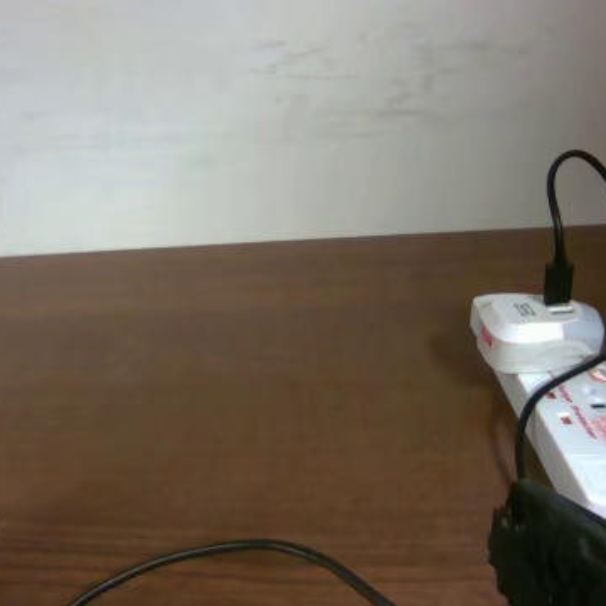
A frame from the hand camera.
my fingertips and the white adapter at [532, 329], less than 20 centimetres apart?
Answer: No
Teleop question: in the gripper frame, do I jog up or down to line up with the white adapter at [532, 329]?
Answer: Down
